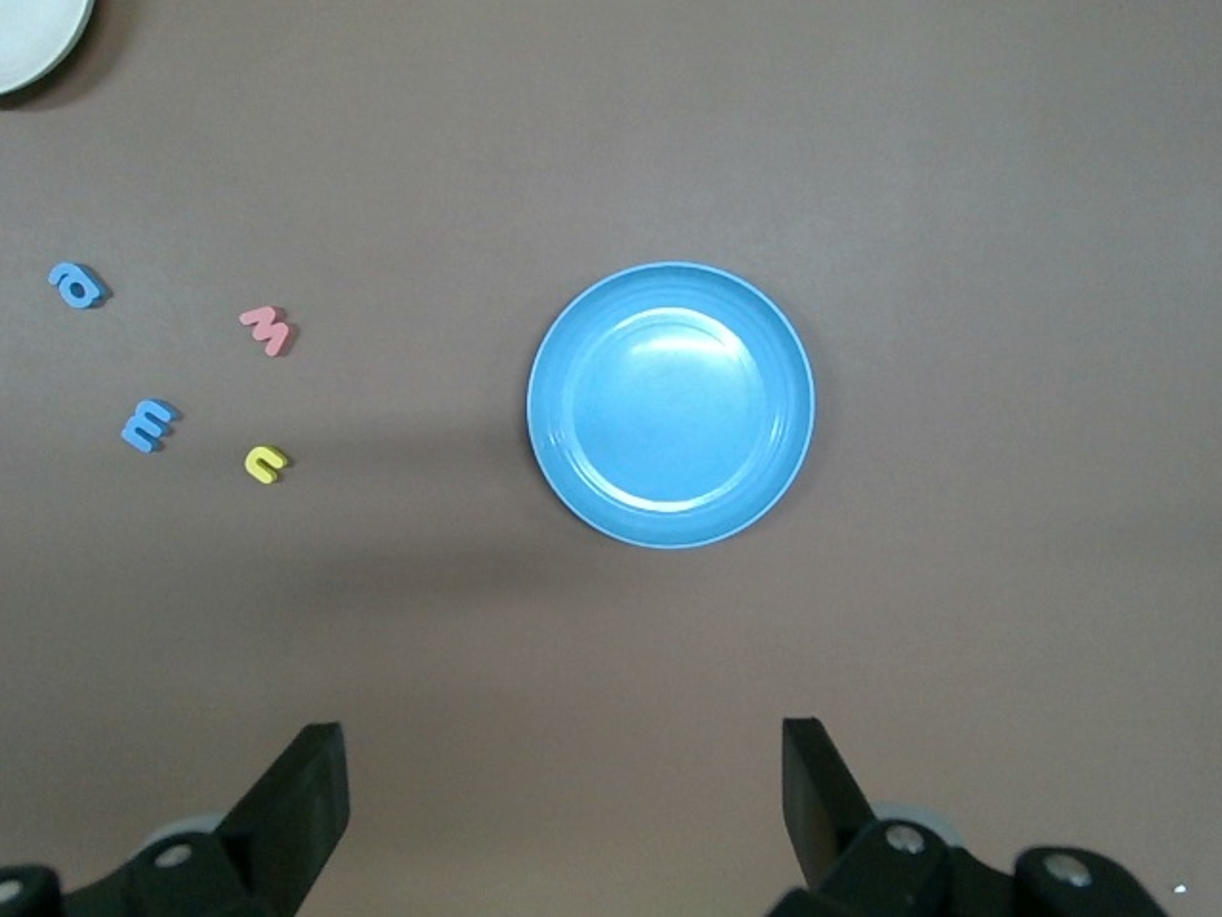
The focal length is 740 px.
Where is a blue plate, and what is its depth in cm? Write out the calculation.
Position in the image: (673, 383)
Opposite edges: (527, 405), (814, 405)
Span in pixels = 814 - 527 = 287 px
True span ≈ 19.7 cm
Distance = focal length × true span / span in pixels = 740 × 19.7 / 287 = 50.8 cm
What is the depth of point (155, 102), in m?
0.499
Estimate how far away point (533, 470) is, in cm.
53.8
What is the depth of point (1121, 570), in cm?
54.6
